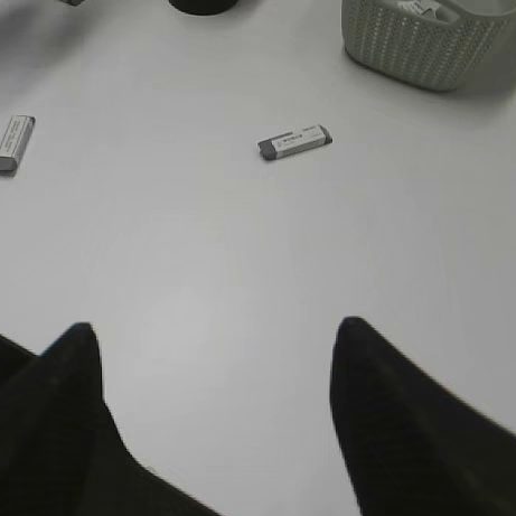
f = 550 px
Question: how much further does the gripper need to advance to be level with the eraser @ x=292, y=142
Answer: 13.4in.

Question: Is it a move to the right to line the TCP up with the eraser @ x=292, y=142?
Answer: Yes.

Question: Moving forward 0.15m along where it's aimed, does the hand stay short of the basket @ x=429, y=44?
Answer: Yes.

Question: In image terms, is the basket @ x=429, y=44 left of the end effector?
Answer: No.

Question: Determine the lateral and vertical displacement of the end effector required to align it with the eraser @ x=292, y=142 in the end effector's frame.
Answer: Right by 2.6in, down by 1.3in.

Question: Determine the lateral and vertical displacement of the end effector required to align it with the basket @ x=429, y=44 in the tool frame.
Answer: Right by 7.0in, up by 1.5in.

